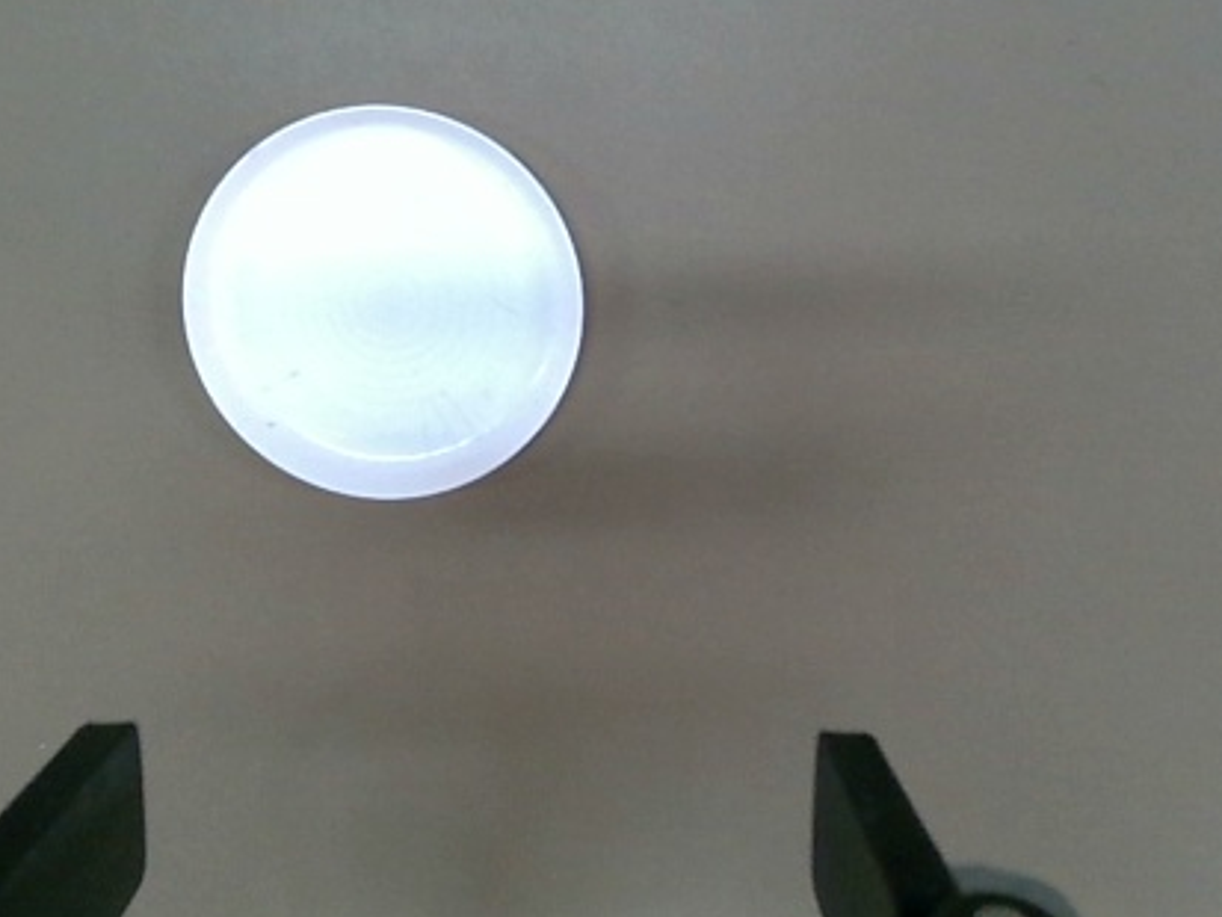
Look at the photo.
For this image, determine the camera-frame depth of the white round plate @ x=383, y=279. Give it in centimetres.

54.0 cm.

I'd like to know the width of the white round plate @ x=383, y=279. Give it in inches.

7.3 in.

